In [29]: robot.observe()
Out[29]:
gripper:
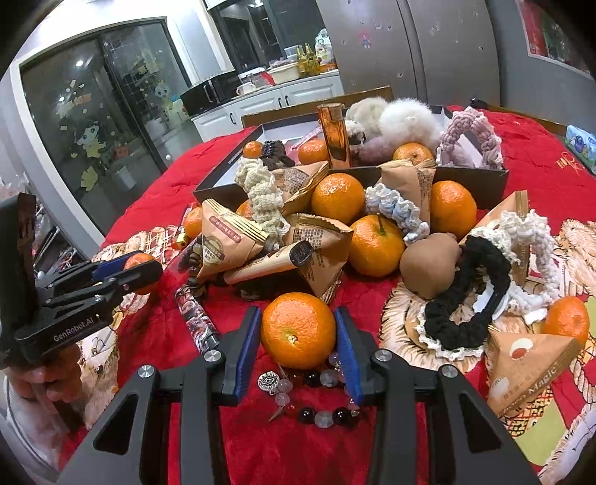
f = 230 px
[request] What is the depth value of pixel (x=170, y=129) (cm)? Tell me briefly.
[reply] Pixel (x=170, y=129) sits about 160 centimeters away.
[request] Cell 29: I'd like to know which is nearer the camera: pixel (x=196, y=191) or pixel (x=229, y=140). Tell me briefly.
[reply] Pretty sure it's pixel (x=196, y=191).
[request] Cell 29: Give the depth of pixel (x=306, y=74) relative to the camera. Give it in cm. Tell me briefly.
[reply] Somewhere near 128 centimeters.
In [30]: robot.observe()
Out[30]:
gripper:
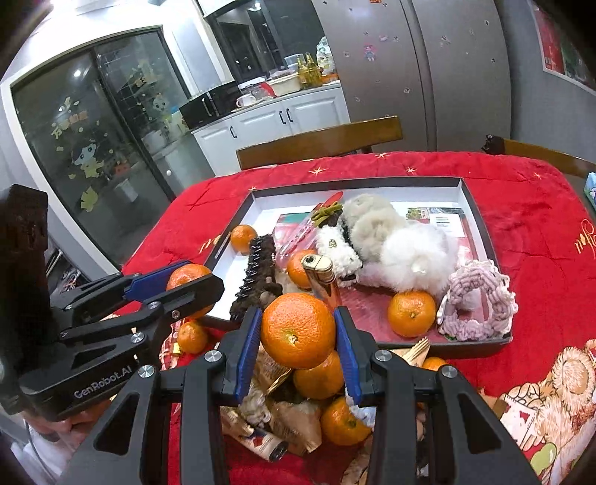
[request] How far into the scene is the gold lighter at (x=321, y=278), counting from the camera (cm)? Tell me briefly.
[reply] 15 centimeters.
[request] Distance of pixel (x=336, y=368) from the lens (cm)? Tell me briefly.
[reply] It's roughly 14 centimeters from the lens.
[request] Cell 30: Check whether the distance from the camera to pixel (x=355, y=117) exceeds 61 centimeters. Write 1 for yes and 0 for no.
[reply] 1
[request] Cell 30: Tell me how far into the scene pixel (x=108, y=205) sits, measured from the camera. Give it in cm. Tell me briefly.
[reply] Around 116 centimeters.
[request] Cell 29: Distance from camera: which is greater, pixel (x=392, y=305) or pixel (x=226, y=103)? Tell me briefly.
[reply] It's pixel (x=226, y=103).
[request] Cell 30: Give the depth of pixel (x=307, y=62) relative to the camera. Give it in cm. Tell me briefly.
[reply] Estimated at 115 centimeters.
